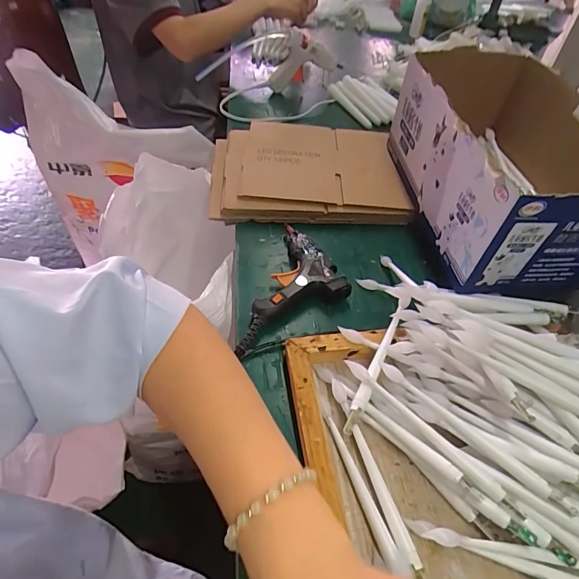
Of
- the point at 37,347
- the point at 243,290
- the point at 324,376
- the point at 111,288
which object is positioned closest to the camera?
the point at 37,347

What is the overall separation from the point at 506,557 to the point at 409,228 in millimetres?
354

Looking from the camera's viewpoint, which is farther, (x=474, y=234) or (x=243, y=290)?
(x=243, y=290)

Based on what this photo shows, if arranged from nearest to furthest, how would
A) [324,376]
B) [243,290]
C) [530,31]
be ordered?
[324,376] → [243,290] → [530,31]

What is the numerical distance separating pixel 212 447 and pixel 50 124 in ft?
2.807

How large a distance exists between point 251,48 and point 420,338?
2.727ft

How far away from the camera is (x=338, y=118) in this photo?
0.815 meters

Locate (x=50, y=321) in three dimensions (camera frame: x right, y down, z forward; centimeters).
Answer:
(-12.5, 1.7, 20.8)

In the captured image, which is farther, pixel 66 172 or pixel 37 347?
pixel 66 172

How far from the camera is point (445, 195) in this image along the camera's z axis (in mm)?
434

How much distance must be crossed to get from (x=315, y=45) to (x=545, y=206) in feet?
1.967

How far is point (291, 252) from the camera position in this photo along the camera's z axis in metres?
0.470

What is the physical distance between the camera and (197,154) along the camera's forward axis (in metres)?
0.799

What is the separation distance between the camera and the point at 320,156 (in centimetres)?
58.2

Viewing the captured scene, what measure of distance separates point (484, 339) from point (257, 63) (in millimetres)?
857

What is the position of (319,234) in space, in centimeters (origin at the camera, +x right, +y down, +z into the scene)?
(3.9, -7.2, 52.1)

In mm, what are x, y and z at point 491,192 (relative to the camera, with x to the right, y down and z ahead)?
(182, -88, 357)

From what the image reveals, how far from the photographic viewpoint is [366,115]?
33.44 inches

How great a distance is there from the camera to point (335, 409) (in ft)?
1.120

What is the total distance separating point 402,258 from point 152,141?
52.9 cm

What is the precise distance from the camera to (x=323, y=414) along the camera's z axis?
33.0cm

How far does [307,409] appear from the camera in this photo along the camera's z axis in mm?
322

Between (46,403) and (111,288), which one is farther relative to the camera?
(111,288)
